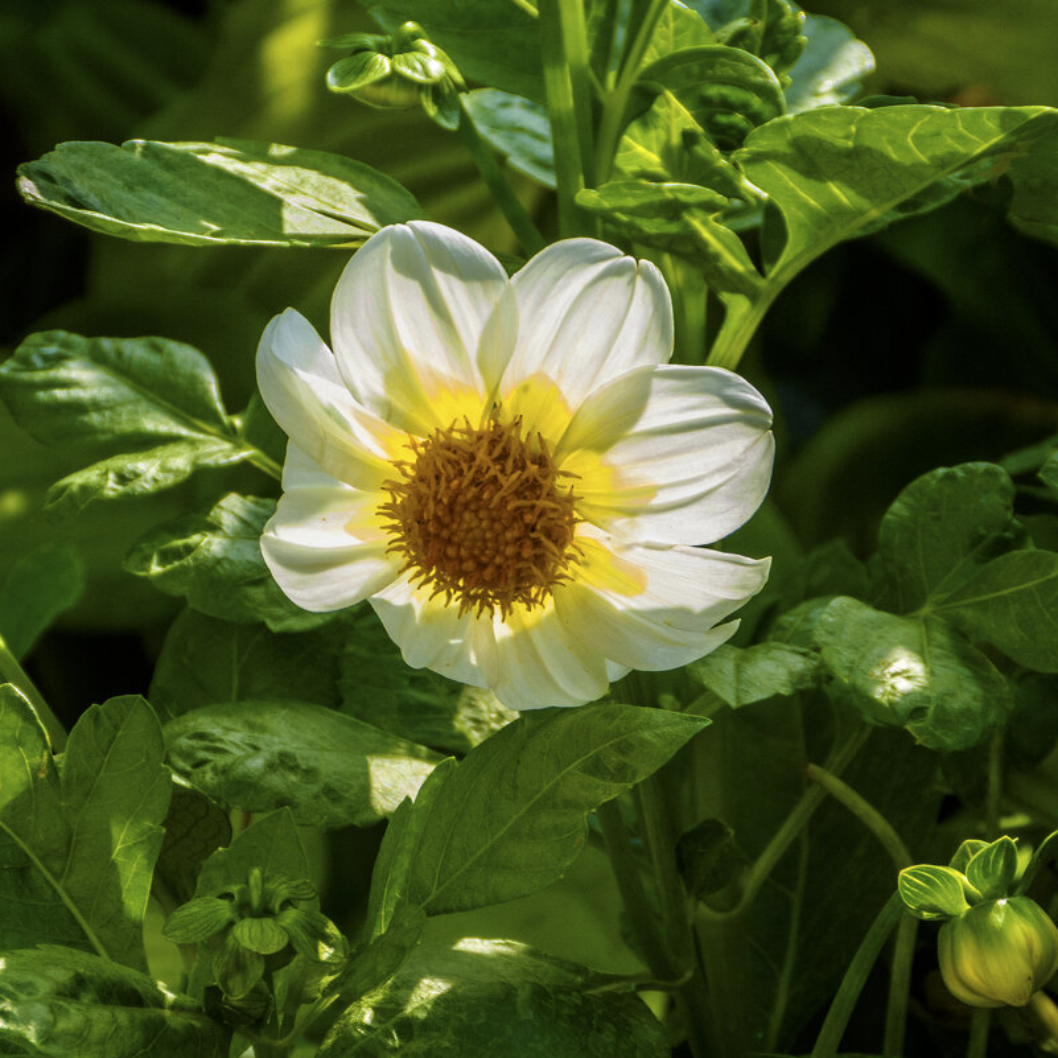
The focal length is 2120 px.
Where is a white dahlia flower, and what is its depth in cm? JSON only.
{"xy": [511, 466], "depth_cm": 32.5}
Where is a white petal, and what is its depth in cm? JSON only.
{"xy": [671, 455], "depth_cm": 31.1}
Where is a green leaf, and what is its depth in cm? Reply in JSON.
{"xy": [217, 192], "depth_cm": 32.8}
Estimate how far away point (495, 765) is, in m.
0.309
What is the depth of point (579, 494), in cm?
32.4
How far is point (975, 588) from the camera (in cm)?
33.2
